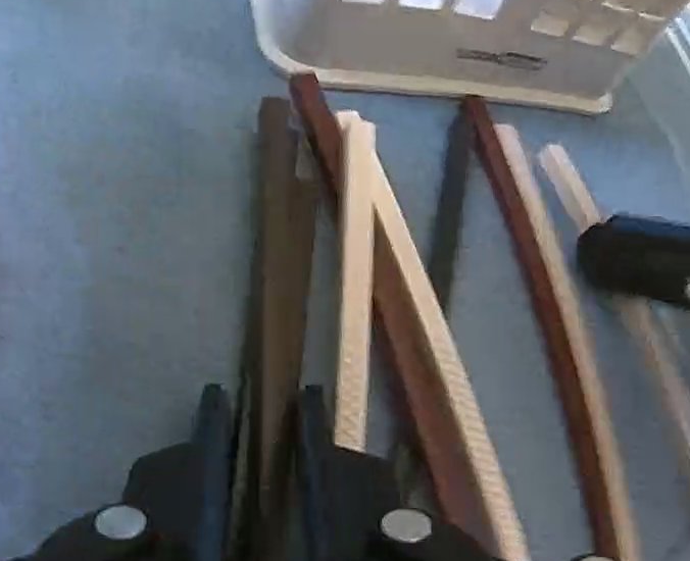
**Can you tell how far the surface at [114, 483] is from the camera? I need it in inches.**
3.9 inches from the camera.

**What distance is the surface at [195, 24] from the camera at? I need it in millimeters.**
Approximately 142 millimeters.

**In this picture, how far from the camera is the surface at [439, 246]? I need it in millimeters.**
The camera is 142 millimeters from the surface at [439, 246].

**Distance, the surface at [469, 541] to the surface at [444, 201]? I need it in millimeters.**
The distance is about 89 millimeters.

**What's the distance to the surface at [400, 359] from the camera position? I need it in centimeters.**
Approximately 12.5 centimeters.

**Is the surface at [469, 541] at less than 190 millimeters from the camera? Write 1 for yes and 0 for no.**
1

